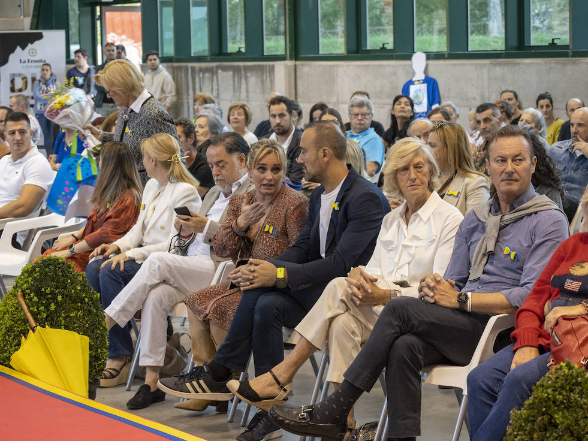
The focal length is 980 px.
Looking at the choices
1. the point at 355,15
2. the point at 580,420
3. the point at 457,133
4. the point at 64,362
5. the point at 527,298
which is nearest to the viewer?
the point at 580,420

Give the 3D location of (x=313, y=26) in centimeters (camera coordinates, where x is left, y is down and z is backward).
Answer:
(-29, -285, -1440)

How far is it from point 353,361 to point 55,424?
3.79 feet

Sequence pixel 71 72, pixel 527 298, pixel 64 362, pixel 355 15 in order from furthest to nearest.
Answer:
pixel 71 72 > pixel 355 15 > pixel 64 362 > pixel 527 298

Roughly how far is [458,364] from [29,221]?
13.2 feet

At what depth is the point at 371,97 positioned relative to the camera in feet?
43.6

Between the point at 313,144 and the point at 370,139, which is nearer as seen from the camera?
the point at 313,144

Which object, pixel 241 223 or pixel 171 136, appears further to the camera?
pixel 171 136

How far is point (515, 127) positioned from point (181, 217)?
2006 mm

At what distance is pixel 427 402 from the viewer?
4.97m

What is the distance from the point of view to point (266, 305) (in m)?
4.48

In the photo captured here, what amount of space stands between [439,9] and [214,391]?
8877 millimetres

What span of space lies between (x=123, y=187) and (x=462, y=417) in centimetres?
303

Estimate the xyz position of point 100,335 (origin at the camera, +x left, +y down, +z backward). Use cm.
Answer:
(90, 53, -461)

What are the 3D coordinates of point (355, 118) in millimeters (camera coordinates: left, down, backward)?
(-543, -894, -8641)

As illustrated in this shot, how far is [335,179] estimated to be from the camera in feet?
15.4

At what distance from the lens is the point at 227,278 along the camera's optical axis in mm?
5041

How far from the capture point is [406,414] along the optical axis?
3727mm

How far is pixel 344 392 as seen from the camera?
389cm

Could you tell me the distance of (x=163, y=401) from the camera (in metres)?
5.17

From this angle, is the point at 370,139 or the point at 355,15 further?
the point at 355,15

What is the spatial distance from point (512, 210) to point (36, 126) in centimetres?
872

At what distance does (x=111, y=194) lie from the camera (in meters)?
5.95
